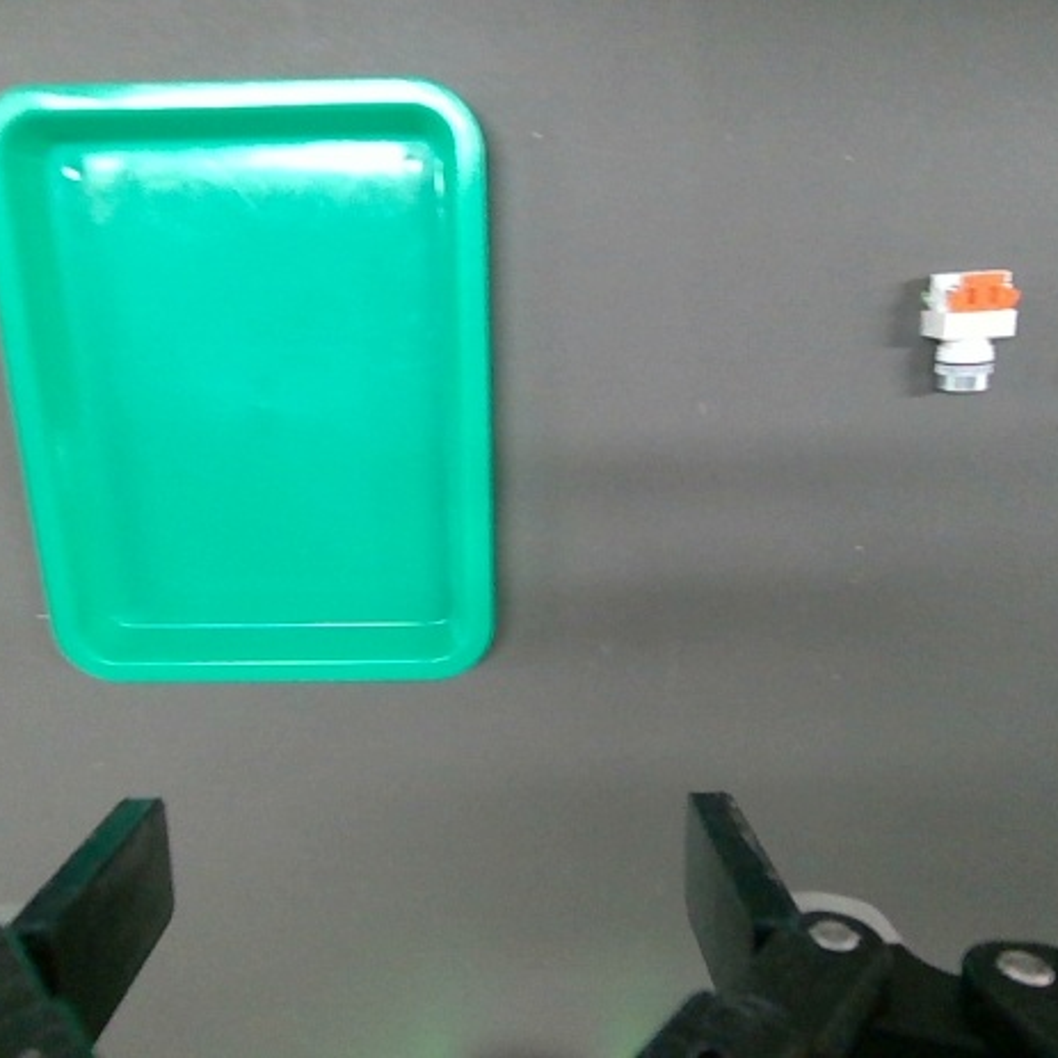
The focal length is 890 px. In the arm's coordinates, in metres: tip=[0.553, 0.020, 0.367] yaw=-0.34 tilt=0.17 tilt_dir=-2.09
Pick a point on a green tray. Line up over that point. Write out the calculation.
Green tray: pixel (238, 268)
Where the gripper would land: (486, 472)
Offset right in the image ≈ -0.136 m
Offset up in the image ≈ 0.114 m
Image right, in the arm's axes = (cos(yaw), sin(yaw)) = (cos(-0.34), sin(-0.34)) = (0.943, -0.333)
Image up, in the arm's axes = (-sin(yaw), cos(yaw)) = (0.333, 0.943)
Move = offset right × image right + offset up × image up = -0.136 × (0.943, -0.333) + 0.114 × (0.333, 0.943) = (-0.090, 0.153) m
New position = tip + move = (0.553, 0.020) + (-0.090, 0.153) = (0.463, 0.173) m
Length of the move = √((-0.090)² + 0.153²) = 0.178 m
Already lined up (within 0.02 m)? 0.178 ≥ 0.02, so no
